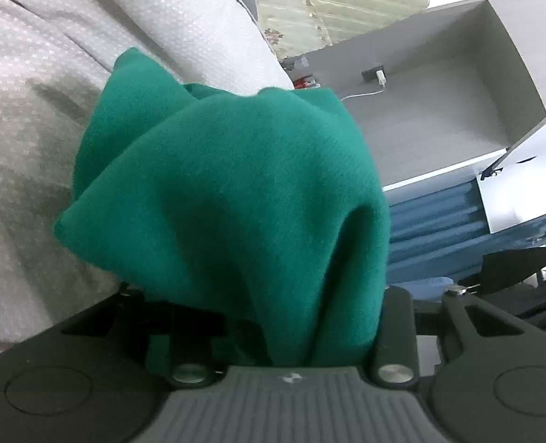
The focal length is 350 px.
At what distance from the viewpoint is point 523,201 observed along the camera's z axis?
181.6 cm

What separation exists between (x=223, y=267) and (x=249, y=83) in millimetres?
404

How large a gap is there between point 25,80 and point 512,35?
1.23 m

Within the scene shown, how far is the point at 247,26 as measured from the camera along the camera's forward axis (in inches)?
15.93

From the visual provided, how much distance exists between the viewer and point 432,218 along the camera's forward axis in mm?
2081

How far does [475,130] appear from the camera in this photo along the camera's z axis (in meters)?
1.16

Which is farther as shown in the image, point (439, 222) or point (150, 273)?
point (439, 222)

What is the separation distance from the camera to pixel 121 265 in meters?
0.07

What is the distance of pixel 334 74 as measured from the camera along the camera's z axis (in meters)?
1.19

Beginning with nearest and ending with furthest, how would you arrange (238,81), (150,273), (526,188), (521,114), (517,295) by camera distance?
(150,273)
(238,81)
(521,114)
(517,295)
(526,188)

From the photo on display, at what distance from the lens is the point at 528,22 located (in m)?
0.76

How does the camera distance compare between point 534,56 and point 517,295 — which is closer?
point 534,56

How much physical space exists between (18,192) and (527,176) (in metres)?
2.41

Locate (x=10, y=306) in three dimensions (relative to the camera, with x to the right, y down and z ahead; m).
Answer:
(-0.139, 0.048, 0.143)

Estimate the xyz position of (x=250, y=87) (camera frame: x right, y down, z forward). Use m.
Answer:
(-0.031, -0.174, 0.435)

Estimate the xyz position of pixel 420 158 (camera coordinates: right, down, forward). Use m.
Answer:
(0.565, -0.236, 1.245)

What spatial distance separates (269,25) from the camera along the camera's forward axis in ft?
2.77

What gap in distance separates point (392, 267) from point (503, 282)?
72.3 cm

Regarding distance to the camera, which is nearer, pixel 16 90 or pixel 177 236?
pixel 177 236

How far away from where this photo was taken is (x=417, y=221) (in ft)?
6.93

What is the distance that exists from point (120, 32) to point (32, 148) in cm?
15.3

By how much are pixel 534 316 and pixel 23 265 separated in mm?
1589

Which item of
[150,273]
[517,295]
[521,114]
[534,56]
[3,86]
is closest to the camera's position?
[150,273]
